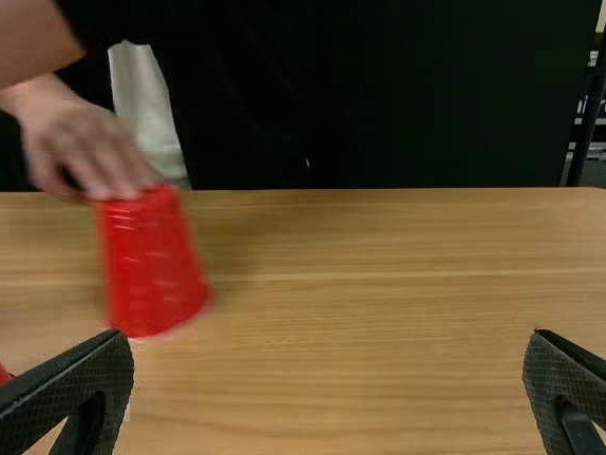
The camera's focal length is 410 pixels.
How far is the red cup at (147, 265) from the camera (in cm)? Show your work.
Actual size ≈ 11.7 cm
Edge pixels: (129, 202), (166, 331)
Size in pixels = √((166 - 129)² + (331 - 202)²) = 134 px
Distance = focal length · actual size / size in pixels = 410 · 11.7 / 134 = 35.8 cm
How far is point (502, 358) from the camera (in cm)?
32.8
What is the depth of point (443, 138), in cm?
81.1
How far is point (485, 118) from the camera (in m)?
0.802
